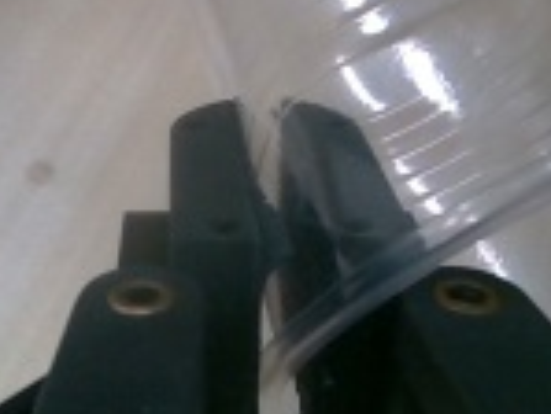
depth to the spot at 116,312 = 2.8 inches
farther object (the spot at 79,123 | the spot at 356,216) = the spot at 79,123
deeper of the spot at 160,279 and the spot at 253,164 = the spot at 253,164
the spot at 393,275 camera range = 3.1 inches
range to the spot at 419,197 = 3.3 inches
